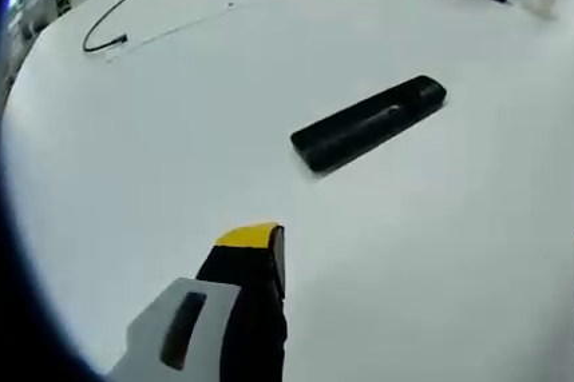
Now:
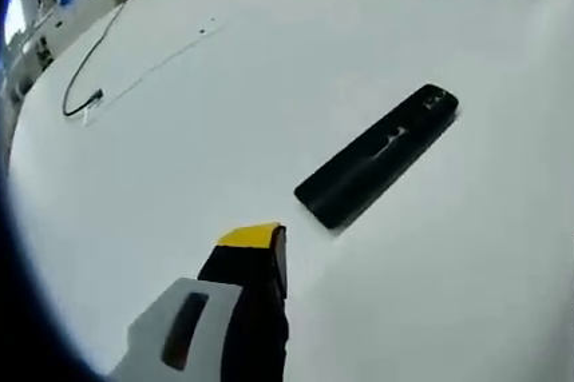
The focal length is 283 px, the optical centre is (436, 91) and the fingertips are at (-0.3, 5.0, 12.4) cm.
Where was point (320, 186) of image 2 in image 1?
[315, 136]
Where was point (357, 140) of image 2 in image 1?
[356, 106]
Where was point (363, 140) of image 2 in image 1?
[359, 108]
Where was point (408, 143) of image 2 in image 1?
[397, 117]
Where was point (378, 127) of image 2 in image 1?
[373, 100]
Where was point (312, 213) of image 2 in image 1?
[303, 155]
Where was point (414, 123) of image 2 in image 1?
[405, 102]
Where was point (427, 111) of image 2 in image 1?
[419, 96]
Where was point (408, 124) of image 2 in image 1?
[400, 104]
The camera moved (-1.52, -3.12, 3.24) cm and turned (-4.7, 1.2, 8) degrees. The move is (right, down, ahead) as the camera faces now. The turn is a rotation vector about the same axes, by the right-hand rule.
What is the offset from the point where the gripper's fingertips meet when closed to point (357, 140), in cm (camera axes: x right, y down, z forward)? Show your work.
In image 1: (356, 106)
Lens distortion: small
Corrected for the turn = (356, 106) rotated by (4.7, -1.2, -8) degrees = (351, 94)
Disparity in y = 94 - 140 = -46 px
Pixels from centre = 94 - 91 = 3 px
Depth = (focal length * move down - pixels from centre * move ahead) / disparity = (283 * (-3.12) - 3 * 3.24) / (-46) = (-882.96 - 9.72) / (-46) = -892.68 / (-46) = 19.4 cm
Right of the camera ~ -5.6 cm
Down from the camera ~ 3.6 cm
From the fingertips = (right, down, depth) - fingertips = (-5.6, 3.6, 19.4) - (-0.3, 5.0, 12.4) = (-5.3, -1.4, 7.0) cm
Would the fingertips close on that exact spot? no
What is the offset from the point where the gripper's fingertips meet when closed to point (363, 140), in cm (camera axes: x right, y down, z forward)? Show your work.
In image 1: (359, 108)
Lens distortion: small
Corrected for the turn = (359, 108) rotated by (4.7, -1.2, -8) degrees = (354, 96)
Disparity in y = 96 - 140 = -44 px
Pixels from centre = 96 - 91 = 5 px
Depth = (focal length * move down - pixels from centre * move ahead) / disparity = (283 * (-3.12) - 5 * 3.24) / (-44) = (-882.96 - 16.2) / (-44) = -899.16 / (-44) = 20.4 cm
Right of the camera ~ -5.4 cm
Down from the camera ~ 3.7 cm
From the fingertips = (right, down, depth) - fingertips = (-5.4, 3.7, 20.4) - (-0.3, 5.0, 12.4) = (-5.1, -1.3, 8.0) cm
Would the fingertips close on that exact spot? no
